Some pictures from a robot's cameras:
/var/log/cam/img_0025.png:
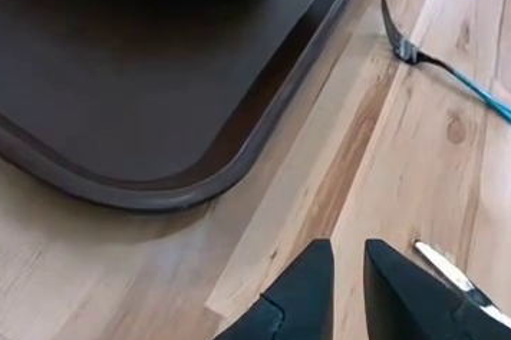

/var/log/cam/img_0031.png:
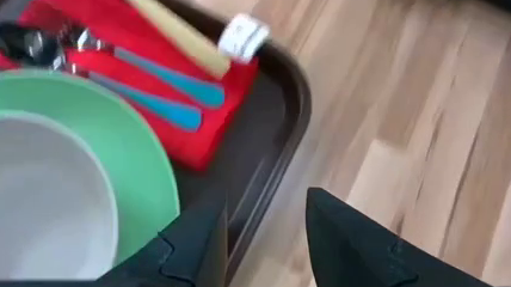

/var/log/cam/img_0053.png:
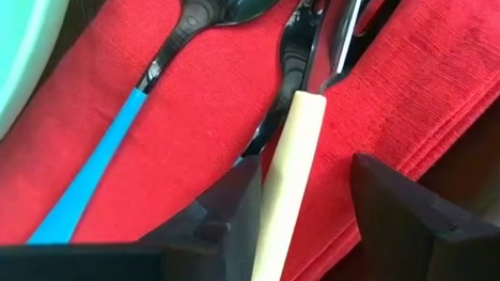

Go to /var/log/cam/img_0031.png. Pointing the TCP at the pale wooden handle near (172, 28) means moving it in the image up.
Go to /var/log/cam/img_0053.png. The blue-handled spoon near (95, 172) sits 71 millimeters from the gripper's fingertips.
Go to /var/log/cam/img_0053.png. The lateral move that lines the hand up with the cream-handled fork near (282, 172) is 8 millimeters left.
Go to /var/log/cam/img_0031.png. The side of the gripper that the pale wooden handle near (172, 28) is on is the left.
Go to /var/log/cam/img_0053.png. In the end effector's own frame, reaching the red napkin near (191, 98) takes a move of 37 millimeters left, 19 millimeters up and 12 millimeters forward.
